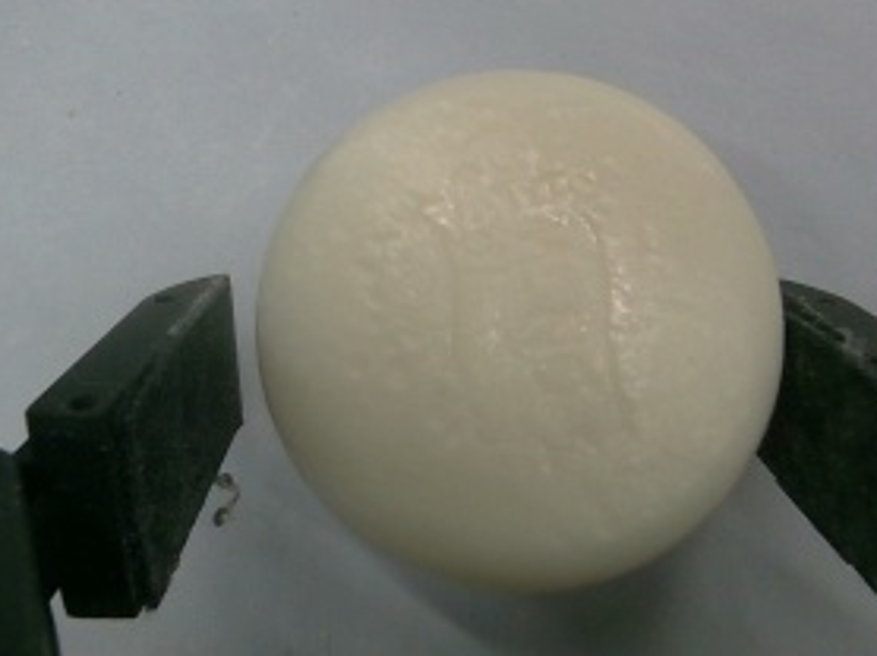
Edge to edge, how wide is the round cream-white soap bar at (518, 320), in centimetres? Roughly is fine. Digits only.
5

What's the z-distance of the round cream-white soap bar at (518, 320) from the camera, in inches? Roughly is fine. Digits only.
3

